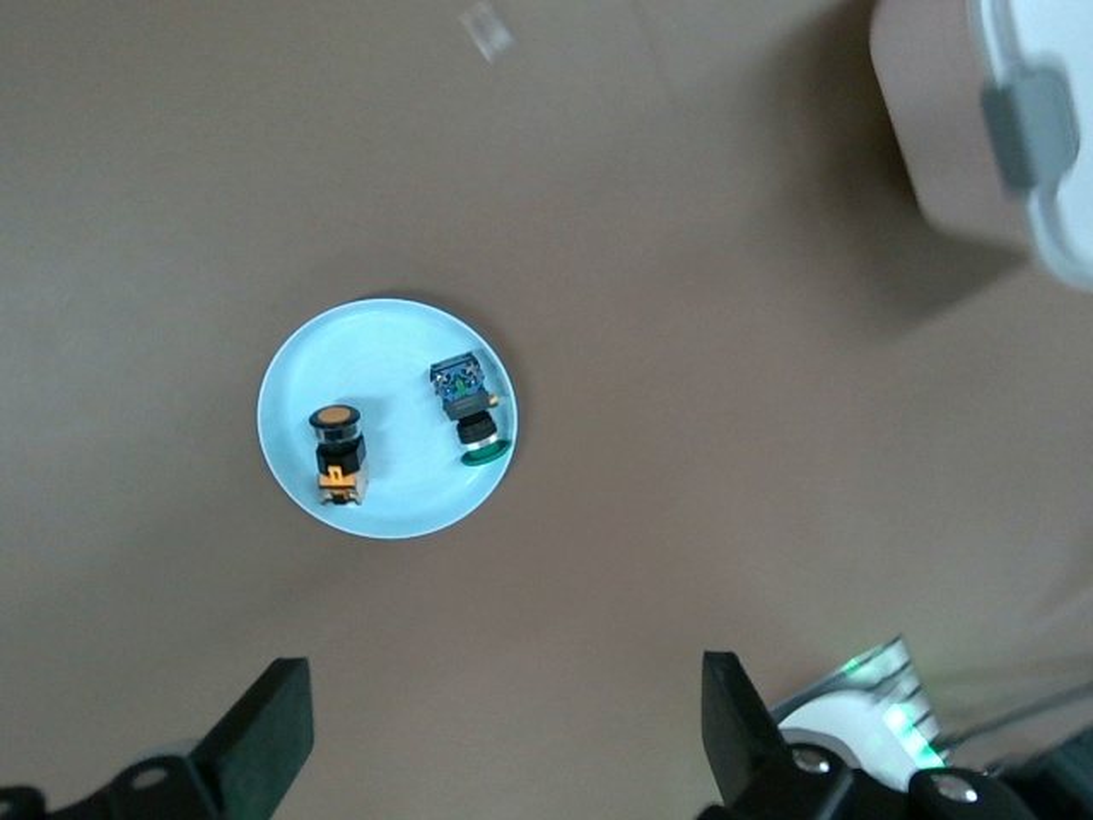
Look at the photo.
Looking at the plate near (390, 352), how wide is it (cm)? 18.6 cm
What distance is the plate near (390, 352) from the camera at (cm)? 48.1 cm
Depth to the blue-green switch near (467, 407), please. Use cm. 47.4 cm
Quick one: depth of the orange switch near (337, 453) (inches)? 18.3 in
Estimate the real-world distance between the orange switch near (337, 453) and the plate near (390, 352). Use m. 0.081 m
